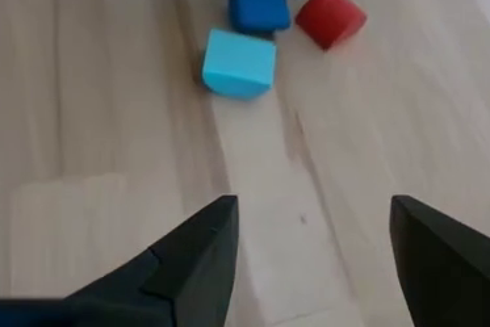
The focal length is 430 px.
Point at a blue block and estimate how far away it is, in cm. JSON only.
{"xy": [238, 67], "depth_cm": 21.9}
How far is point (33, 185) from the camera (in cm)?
18.1
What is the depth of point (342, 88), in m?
0.26
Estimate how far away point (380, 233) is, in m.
0.22
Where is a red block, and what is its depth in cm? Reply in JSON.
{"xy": [331, 17], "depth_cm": 26.0}
